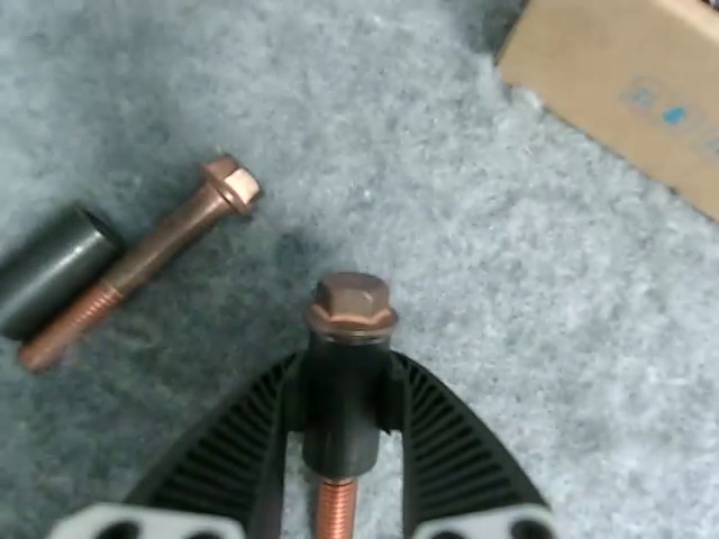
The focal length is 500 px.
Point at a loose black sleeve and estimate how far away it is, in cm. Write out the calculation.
Position in the image: (51, 271)
Endpoints: (24, 244), (72, 298)
Span in pixels = sqrt((72 - 24)**2 + (298 - 244)**2) = 72 px
True span ~ 1.7 cm
Depth = focal length * true span / span in pixels = 500 * 1.7 / 72 = 11.8 cm
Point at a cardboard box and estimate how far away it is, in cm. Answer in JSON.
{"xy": [629, 84], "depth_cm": 12.4}
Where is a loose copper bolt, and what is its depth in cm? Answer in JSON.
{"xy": [140, 262], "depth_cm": 12.5}
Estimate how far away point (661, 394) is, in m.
0.138
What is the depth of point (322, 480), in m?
0.118
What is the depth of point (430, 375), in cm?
11.2
